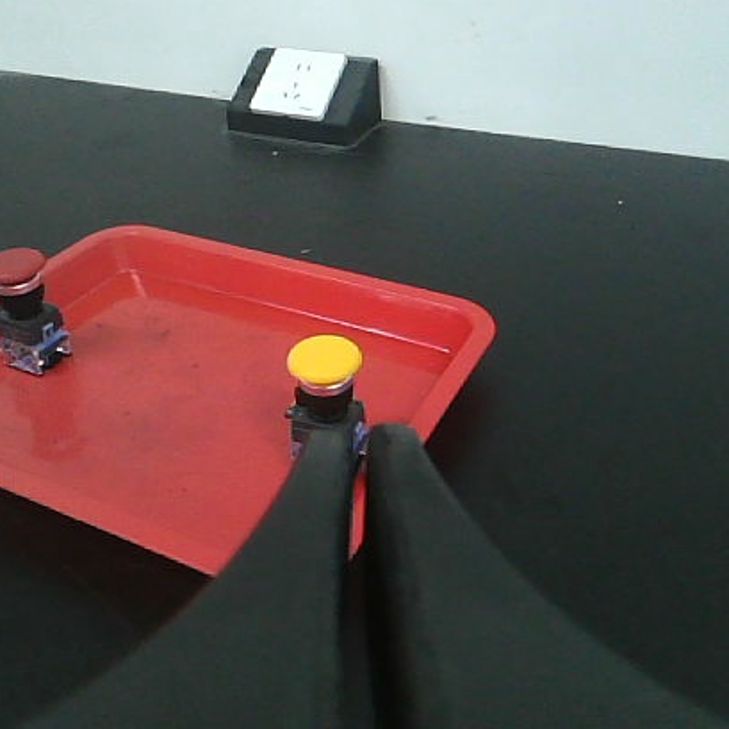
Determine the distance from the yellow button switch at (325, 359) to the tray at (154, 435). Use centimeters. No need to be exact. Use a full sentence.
The yellow button switch at (325, 359) and the tray at (154, 435) sit about 13 centimeters from each other.
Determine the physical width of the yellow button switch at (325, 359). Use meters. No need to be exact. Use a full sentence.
To fit around the yellow button switch at (325, 359), the fingers should spread 0.04 meters.
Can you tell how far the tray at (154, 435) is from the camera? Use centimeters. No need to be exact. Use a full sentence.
The tray at (154, 435) appears at a camera distance of 52 centimeters.
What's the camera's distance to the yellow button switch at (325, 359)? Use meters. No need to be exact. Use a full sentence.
The camera is separated from the yellow button switch at (325, 359) by 0.45 meters.
